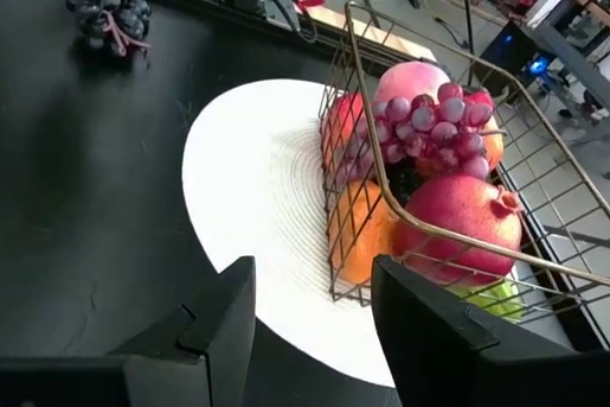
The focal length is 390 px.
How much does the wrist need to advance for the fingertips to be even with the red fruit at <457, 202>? Measured along the approach axis, the fingertips are short of the red fruit at <457, 202> by 13.5 centimetres.
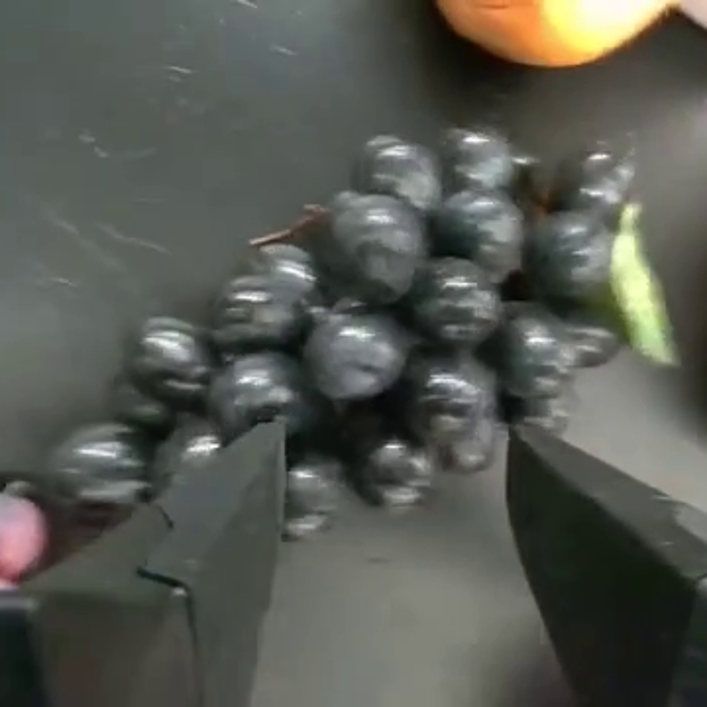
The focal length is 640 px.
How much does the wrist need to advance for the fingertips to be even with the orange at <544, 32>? Measured along the approach axis, the fingertips are short of the orange at <544, 32> by 5.1 centimetres.
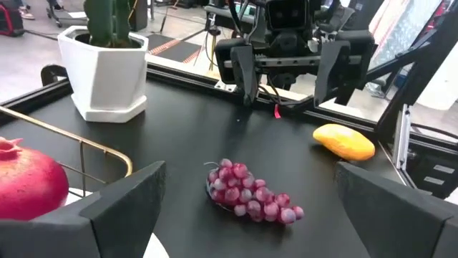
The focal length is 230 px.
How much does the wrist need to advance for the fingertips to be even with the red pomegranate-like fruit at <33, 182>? Measured along the approach axis, the fingertips are short of the red pomegranate-like fruit at <33, 182> by 4.6 centimetres.
